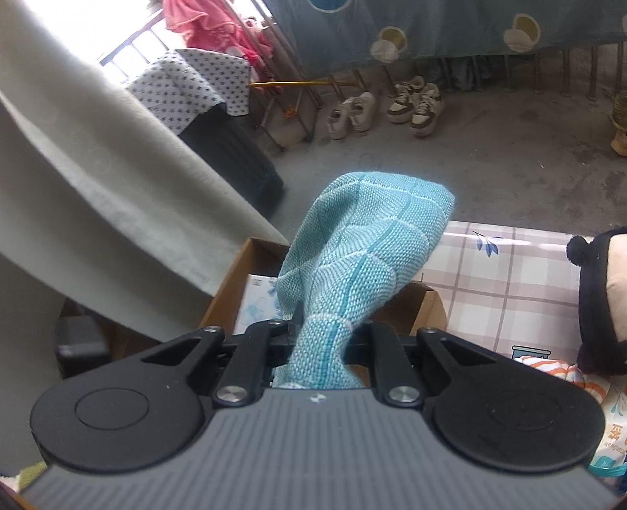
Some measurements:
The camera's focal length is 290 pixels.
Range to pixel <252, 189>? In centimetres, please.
111.2 cm

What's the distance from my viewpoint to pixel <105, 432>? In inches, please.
1.4 in

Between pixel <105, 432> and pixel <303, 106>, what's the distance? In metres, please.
1.633 m

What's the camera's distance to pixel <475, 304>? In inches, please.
13.0 in

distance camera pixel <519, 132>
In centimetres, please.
86.5 cm

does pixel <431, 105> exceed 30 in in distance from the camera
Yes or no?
Yes

